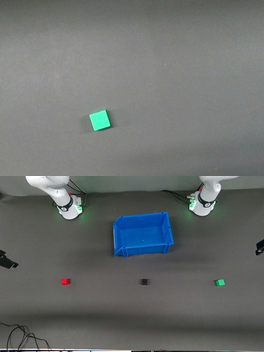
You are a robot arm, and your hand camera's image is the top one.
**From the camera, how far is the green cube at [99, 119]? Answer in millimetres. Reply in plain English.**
The camera is separated from the green cube at [99, 119] by 552 millimetres.

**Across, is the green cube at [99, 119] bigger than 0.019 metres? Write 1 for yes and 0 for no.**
1

